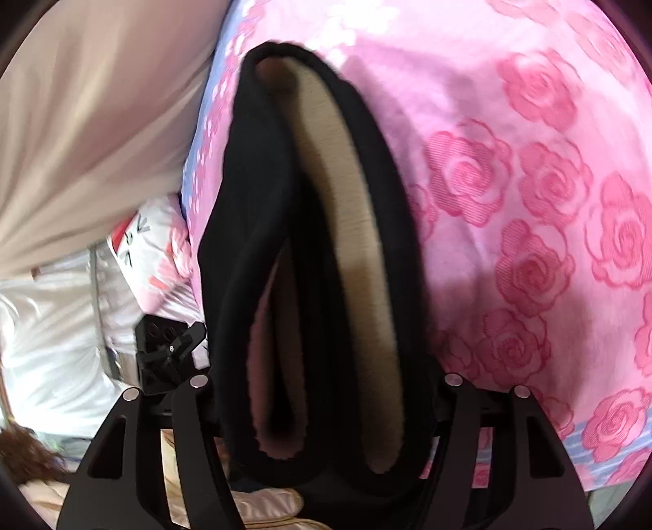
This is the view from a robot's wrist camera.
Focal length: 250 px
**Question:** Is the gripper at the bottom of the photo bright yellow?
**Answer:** No, the gripper is black.

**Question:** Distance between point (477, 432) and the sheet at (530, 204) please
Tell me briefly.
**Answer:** Roughly 0.078 m.

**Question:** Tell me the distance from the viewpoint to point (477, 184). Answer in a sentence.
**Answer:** Its depth is about 0.084 m.

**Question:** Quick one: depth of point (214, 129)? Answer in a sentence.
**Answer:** It's roughly 0.382 m from the lens.

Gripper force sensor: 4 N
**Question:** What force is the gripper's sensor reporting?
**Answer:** The gripper's sensor is reporting a force of 4 N.

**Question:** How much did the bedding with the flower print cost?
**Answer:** The photo doesn't show what the bedding cost, so I can't tell.

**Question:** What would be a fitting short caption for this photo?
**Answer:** Gripper holding a folded item

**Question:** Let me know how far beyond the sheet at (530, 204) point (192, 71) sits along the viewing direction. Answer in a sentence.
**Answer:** It's 0.276 m deeper.

